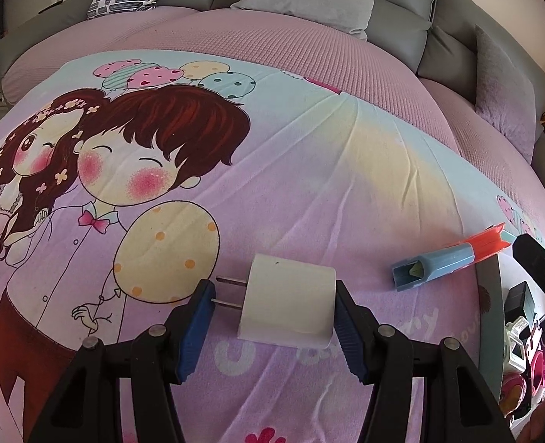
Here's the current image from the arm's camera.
Q: Distance of the white wall charger at (290,300) from the lens?
A: around 4 inches
Q: The bedsheet at (308,175) is less than 9.5 inches from camera, true?
A: yes
Q: The point at (373,375) and the point at (175,134): which one is nearer to the camera?
A: the point at (373,375)
Q: What's the z-distance of the point at (121,151) from the camera?
A: around 6 inches
Q: The point at (435,114) is how far from the camera?
A: around 14 inches
Q: Give me the direct distance from the point at (359,264) to the point at (435,114).
A: around 16 inches
Q: Depth to the point at (317,245), please.
A: around 6 inches
